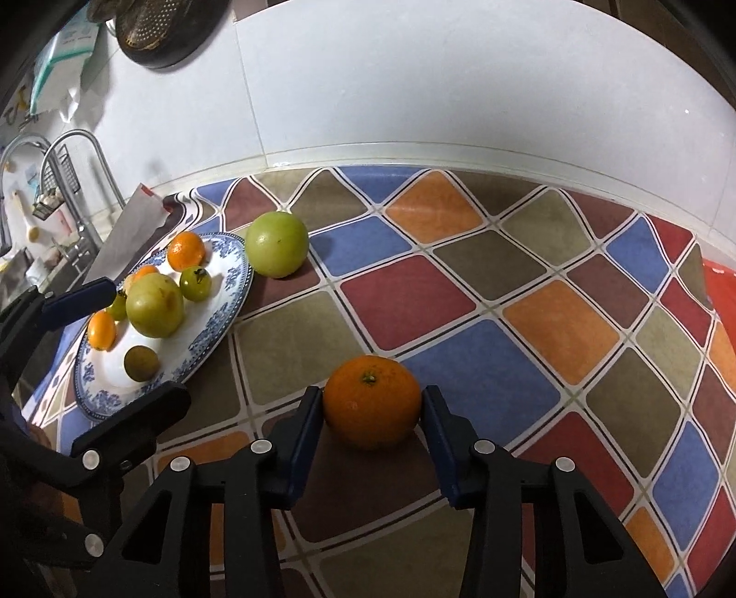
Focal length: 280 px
Suppose the orange at x=371, y=400 got nudged directly toward the large green fruit at x=154, y=306. Would it move to the left or right in the image?
Answer: left
Between the large green tomato at x=277, y=244 and the large green fruit at x=154, y=306, which has the smaller pixel column number, counting from the image's left edge: the large green tomato at x=277, y=244 or the large green fruit at x=154, y=306?
Answer: the large green fruit
In 'the orange at x=371, y=400 is ___ the camera than the large green tomato at x=277, y=244', which phrase, farther from or closer to, would make the sentence wrong?
Answer: farther from
If this photo were flipped upside down, would the orange at x=371, y=400 appear below the large green tomato at x=277, y=244?
Answer: no
Sorting the large green tomato at x=277, y=244 and the orange at x=371, y=400 by pixel row counted from the top, smallest first, which ends up first in the list: the large green tomato at x=277, y=244 or the orange at x=371, y=400?
Answer: the large green tomato
